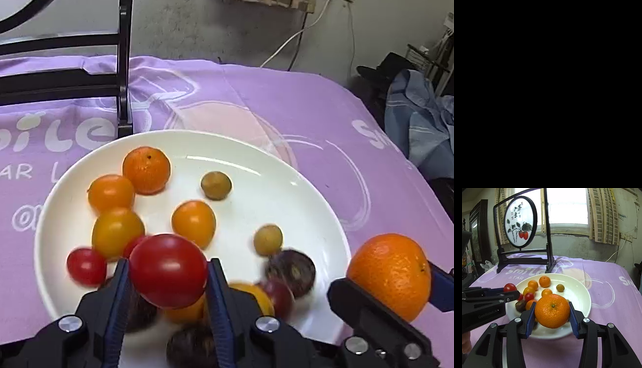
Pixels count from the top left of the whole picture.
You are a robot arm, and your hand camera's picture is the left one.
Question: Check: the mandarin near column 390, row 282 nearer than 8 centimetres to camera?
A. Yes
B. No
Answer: B.

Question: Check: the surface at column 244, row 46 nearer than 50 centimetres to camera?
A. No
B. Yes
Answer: A.

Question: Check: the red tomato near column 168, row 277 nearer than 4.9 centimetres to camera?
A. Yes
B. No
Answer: B.

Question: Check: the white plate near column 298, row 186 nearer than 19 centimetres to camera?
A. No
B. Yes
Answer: A.

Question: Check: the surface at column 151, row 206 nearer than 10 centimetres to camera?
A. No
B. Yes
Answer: A.

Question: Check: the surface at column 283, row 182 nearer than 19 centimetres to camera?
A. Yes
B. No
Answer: B.

